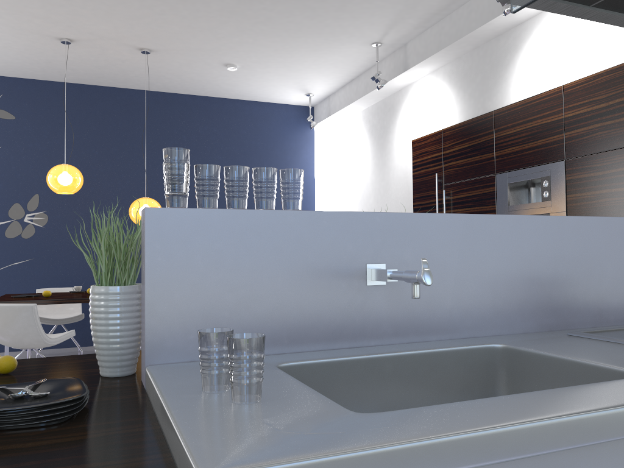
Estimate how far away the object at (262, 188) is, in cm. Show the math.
Endpoints: (264, 166), (264, 209)
Actual size: about 11.9 cm
Size in pixels = 209 - 166 = 43 px
Focal length: about 540 px
Distance = focal length * actual size / size in pixels = 540 * 11.9 / 43 = 149.4 cm
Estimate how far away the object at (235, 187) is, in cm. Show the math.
Endpoints: (236, 165), (236, 208)
Actual size: about 11.9 cm
Size in pixels = 208 - 165 = 43 px
Distance = focal length * actual size / size in pixels = 540 * 11.9 / 43 = 149.4 cm
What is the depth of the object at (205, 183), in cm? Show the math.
Endpoints: (207, 163), (207, 208)
Actual size: about 12.0 cm
Size in pixels = 208 - 163 = 45 px
Distance = focal length * actual size / size in pixels = 540 * 12.0 / 45 = 144.0 cm
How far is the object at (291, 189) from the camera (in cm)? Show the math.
Endpoints: (291, 168), (291, 209)
Actual size: about 11.9 cm
Size in pixels = 209 - 168 = 41 px
Distance = focal length * actual size / size in pixels = 540 * 11.9 / 41 = 156.7 cm
